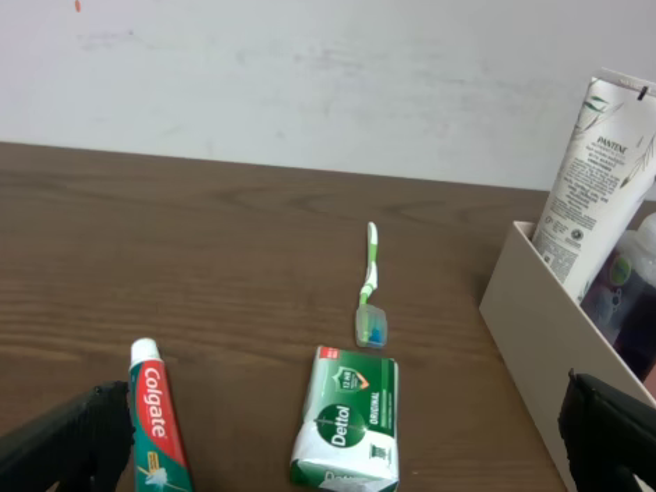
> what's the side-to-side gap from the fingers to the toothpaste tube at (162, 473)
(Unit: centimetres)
Left: 8.9 centimetres
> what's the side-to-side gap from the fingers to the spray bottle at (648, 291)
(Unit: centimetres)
Right: 20.6 centimetres
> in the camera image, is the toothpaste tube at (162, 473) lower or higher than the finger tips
Lower
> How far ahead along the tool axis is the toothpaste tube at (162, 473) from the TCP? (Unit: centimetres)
8.2 centimetres
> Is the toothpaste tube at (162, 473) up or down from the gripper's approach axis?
Down
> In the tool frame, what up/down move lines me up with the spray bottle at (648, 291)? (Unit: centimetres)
Down: 8.9 centimetres
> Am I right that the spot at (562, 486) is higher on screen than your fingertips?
No
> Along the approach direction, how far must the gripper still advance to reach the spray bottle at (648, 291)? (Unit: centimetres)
18.3 centimetres
